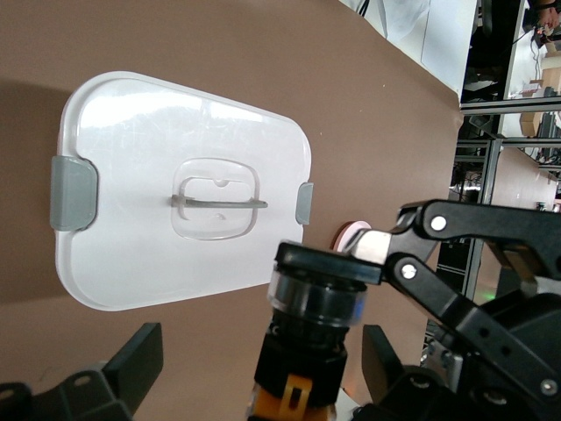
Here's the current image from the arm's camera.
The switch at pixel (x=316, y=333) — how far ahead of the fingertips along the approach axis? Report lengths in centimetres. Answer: 2.4 cm
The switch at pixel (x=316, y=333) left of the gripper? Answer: Nope
